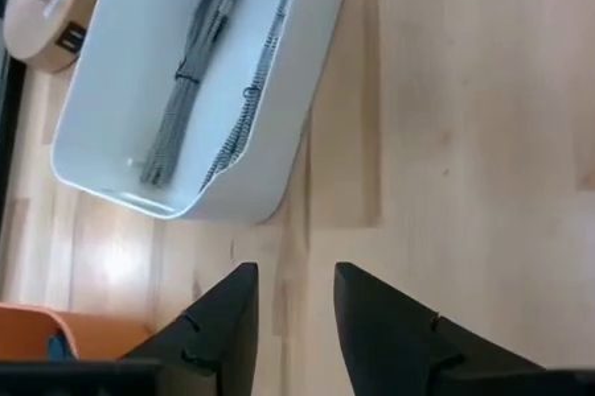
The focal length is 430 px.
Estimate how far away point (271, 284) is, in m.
0.264
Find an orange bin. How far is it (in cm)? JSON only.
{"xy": [4, 331], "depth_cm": 32.4}
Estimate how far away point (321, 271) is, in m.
0.248
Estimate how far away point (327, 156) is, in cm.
25.9
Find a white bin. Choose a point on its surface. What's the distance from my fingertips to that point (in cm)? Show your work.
Where the fingertips would meet: at (293, 279), depth ≈ 11.0 cm
White bin: at (122, 83), depth ≈ 30.2 cm
Ahead = object depth - fingertip depth = 30.2 - 11.0 = 19.2 cm
Right of the fingertips ≈ -10.3 cm
Down from the fingertips ≈ -10.4 cm
Distance = sqrt(ahead^2 + right^2 + down^2) = sqrt(19.2^2 + (-10.3)^2 + (-10.4)^2) = 24.1 cm
